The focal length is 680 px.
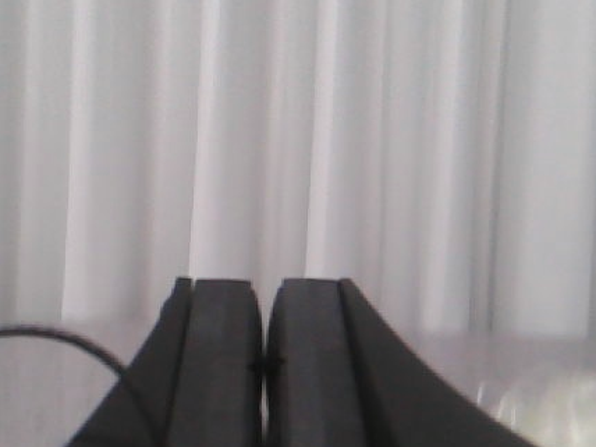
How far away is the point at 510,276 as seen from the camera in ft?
2.540

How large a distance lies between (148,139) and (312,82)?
0.629ft

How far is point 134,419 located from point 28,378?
1.679ft

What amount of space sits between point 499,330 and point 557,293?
0.239ft

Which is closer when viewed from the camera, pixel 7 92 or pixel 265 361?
pixel 265 361

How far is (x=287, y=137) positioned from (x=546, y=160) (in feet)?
0.911

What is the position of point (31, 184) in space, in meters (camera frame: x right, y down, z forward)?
(-0.290, -0.042, 0.737)

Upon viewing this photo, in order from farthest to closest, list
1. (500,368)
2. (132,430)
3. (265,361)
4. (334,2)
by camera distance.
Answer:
(334,2), (500,368), (265,361), (132,430)

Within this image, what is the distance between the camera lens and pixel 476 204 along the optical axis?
766 millimetres

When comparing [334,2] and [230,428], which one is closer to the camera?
[230,428]

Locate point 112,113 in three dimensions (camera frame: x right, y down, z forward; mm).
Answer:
(-200, -118, 725)

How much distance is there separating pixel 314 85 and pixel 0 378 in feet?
1.367

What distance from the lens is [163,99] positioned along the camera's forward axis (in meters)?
0.741

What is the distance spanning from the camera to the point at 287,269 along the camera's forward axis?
77.0 cm

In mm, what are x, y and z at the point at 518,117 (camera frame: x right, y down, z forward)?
(238, -115, 749)

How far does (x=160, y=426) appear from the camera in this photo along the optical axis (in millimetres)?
81

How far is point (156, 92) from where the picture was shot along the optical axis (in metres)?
0.739

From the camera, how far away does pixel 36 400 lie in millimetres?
503

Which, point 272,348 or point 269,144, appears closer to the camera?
point 272,348

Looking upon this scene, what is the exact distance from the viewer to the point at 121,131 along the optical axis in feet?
2.403

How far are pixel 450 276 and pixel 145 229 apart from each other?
336 millimetres

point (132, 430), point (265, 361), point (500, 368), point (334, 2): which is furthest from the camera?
point (334, 2)

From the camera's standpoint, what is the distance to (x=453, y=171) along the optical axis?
73.8 cm
